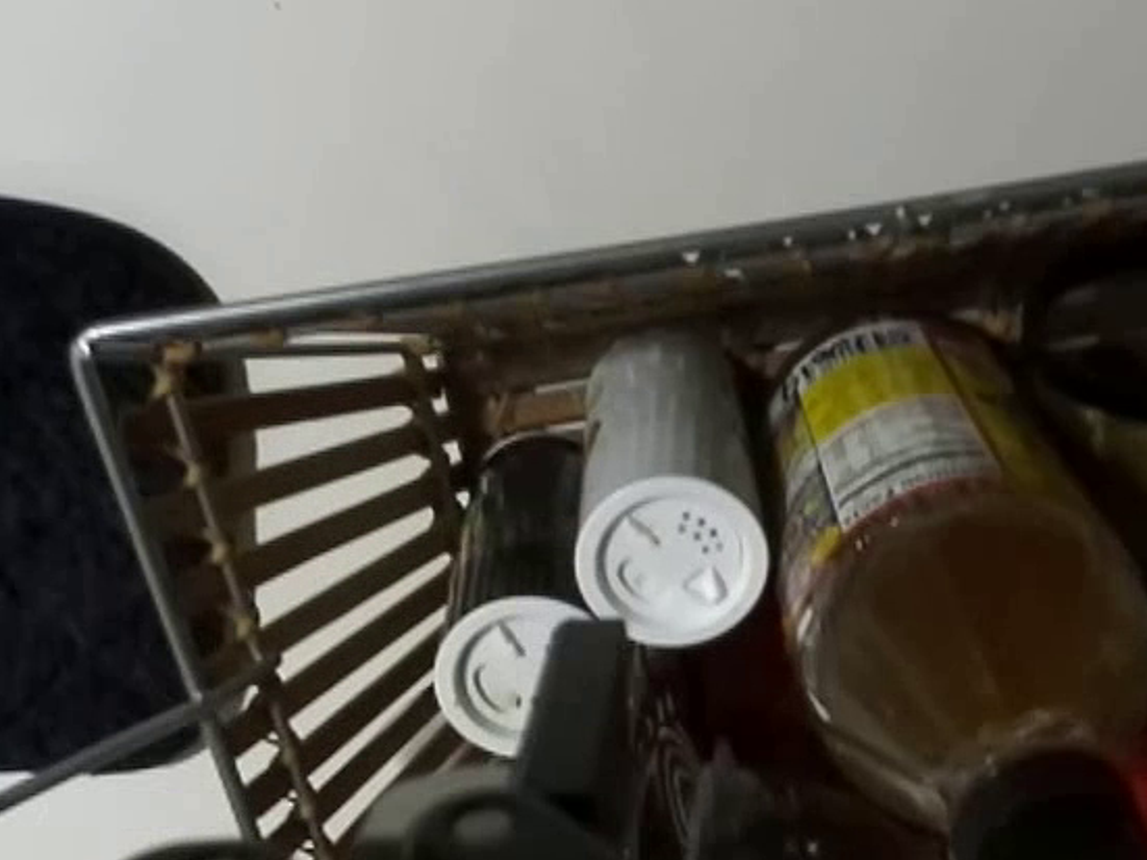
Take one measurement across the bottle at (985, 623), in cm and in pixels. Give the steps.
Physical size ≈ 6.7 cm
Edge pixels: (808, 696), (1132, 564)
Size in pixels = √((1132 − 808)² + (696 − 564)²) = 350 px
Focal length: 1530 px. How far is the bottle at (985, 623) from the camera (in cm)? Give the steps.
Distance from the camera = focal length × physical size / size in pixels = 1530 × 6.7 / 350 = 29.3 cm
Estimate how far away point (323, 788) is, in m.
0.369
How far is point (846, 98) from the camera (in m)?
0.380
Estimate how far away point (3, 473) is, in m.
0.396
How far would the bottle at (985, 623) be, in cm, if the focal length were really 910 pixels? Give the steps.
Distance from the camera = focal length × physical size / size in pixels = 910 × 6.7 / 350 = 17.4 cm
